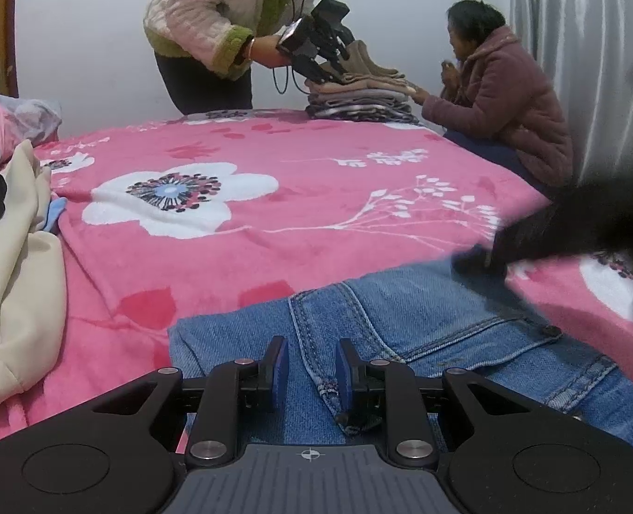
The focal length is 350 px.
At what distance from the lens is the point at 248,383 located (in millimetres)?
96

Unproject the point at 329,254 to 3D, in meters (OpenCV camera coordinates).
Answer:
(0.011, -0.002, 0.291)

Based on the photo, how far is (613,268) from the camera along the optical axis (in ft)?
0.88

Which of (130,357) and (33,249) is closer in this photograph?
(130,357)

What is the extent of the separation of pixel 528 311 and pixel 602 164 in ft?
4.28

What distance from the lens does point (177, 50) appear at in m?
0.79

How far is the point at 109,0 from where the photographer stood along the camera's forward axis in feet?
3.62

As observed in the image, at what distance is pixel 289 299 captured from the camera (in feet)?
0.59

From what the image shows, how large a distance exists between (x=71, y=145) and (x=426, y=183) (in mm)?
883

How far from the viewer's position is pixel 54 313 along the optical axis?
0.19 metres

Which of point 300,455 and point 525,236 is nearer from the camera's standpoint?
point 300,455

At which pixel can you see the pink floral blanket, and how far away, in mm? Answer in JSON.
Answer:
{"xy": [264, 241], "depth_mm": 308}

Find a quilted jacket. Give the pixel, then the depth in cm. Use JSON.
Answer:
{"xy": [218, 8], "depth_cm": 71.9}

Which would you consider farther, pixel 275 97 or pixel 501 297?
pixel 275 97

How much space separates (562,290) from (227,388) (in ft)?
0.91

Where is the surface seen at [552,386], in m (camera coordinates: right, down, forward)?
(0.117, 0.063, 0.136)

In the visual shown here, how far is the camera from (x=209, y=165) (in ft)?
1.64

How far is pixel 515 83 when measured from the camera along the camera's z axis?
90.7 centimetres

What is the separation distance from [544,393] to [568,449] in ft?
0.34
